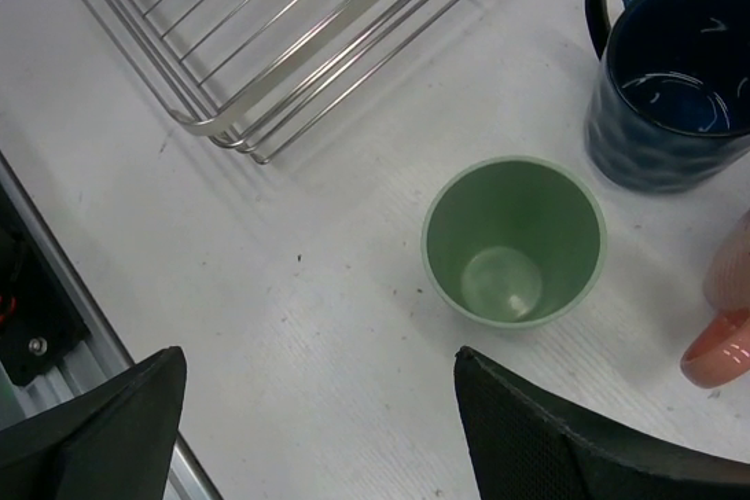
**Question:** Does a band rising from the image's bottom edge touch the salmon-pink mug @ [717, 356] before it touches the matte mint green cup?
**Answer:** Yes.

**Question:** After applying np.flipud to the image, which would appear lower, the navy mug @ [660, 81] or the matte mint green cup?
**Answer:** The navy mug.

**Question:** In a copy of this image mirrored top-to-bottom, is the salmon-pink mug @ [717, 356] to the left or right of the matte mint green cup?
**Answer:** Right.

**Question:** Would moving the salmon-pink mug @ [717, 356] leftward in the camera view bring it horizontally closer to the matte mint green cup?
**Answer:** Yes.

